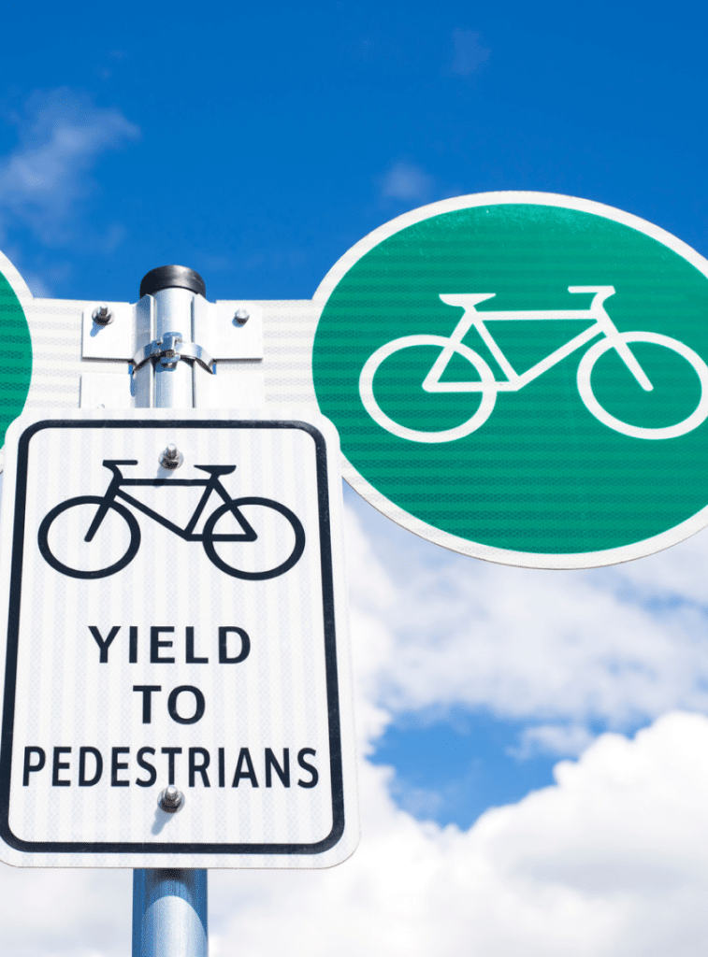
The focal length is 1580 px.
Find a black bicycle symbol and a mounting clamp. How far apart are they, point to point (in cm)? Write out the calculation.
Black bicycle symbol: pixel (181, 532), depth ≈ 139.1 cm
Mounting clamp: pixel (172, 352), depth ≈ 156.2 cm
Difference across the image ≈ 17.4 cm
Depth difference = 156.2 − 139.1 = 17.1 cm
Straight-line distance = √(difference across the image² + depth difference²) = √(17.4² + 17.1²) = 24.4 cm
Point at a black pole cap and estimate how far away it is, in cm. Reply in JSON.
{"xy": [171, 280], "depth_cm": 160.4}
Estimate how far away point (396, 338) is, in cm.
193.5
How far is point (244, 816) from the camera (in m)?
1.291
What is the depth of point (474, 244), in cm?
202.5
